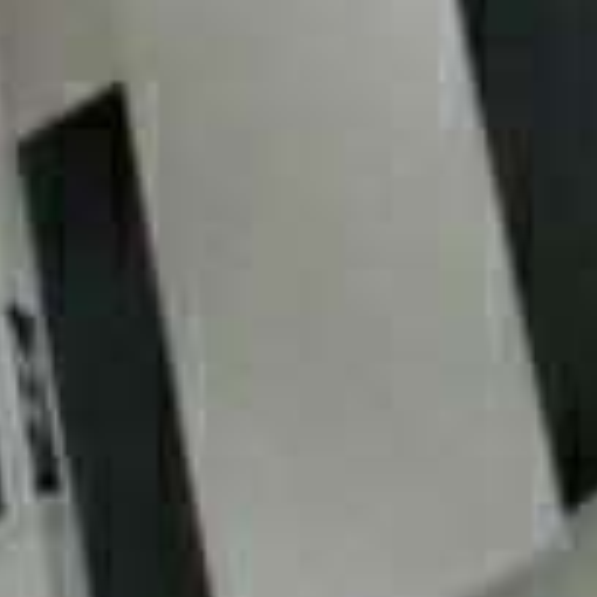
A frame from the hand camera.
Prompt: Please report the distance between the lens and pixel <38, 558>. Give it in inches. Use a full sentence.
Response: Pixel <38, 558> lies at roughly 8.3 inches from the camera.

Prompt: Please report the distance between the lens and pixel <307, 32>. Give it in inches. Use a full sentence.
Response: Pixel <307, 32> lies at roughly 4.0 inches from the camera.

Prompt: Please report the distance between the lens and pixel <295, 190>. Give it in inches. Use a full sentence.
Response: Pixel <295, 190> lies at roughly 4.1 inches from the camera.

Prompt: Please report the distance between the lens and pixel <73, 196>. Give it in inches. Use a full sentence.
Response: Pixel <73, 196> lies at roughly 8.1 inches from the camera.

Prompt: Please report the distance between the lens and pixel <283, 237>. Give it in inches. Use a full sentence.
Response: Pixel <283, 237> lies at roughly 4.1 inches from the camera.

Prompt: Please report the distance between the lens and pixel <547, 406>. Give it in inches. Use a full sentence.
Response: Pixel <547, 406> lies at roughly 9.4 inches from the camera.

